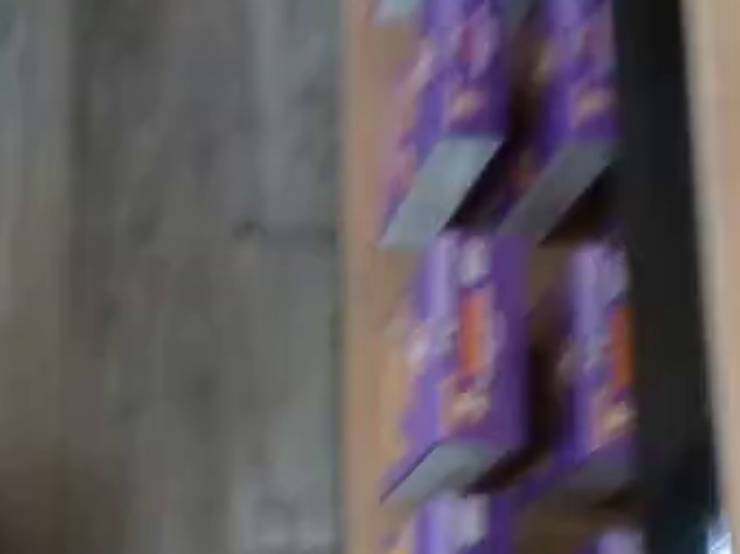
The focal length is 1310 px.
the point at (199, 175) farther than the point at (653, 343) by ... 73.4 centimeters.
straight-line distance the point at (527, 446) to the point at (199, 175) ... 38.8 centimeters.
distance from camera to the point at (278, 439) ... 106.7 centimeters.
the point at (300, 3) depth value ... 121.1 centimeters.
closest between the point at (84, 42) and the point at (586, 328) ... The point at (586, 328).
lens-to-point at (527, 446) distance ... 93.6 centimeters.
